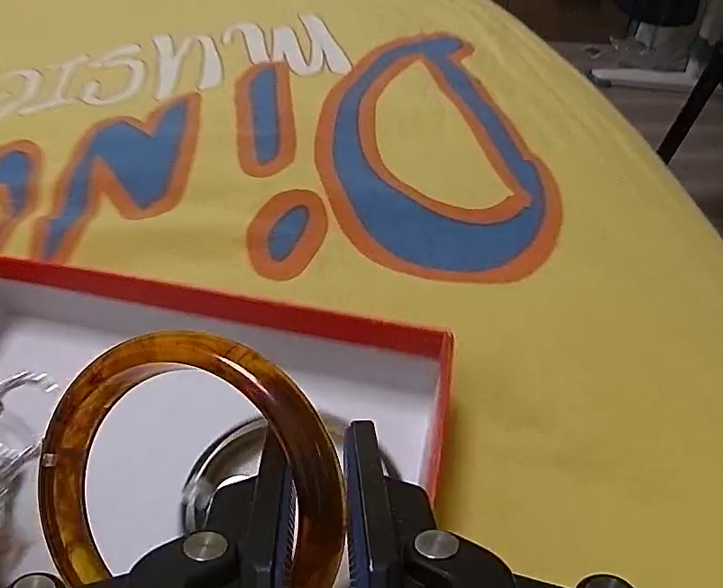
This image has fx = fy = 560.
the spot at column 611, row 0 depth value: 140.9 cm
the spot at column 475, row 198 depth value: 27.1 cm
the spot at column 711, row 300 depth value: 25.3 cm
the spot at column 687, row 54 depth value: 136.8 cm
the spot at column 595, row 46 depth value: 152.5 cm
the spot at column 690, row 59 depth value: 137.1 cm
